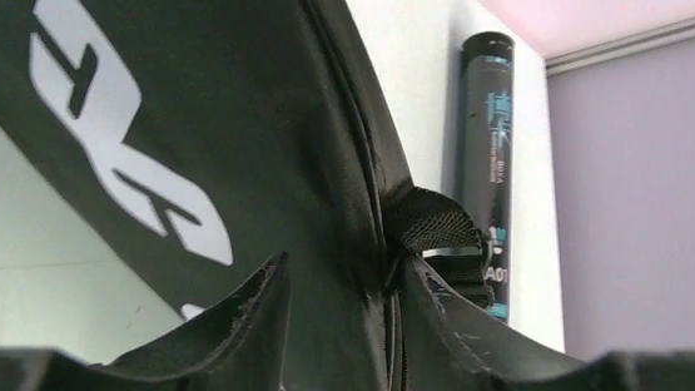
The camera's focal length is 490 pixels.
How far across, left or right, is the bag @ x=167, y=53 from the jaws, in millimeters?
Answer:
left: 50 mm
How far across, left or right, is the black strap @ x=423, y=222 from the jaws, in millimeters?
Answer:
right: 21 mm
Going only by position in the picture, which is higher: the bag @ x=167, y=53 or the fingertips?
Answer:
the bag @ x=167, y=53
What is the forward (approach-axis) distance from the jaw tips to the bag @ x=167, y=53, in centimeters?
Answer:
3.9 cm
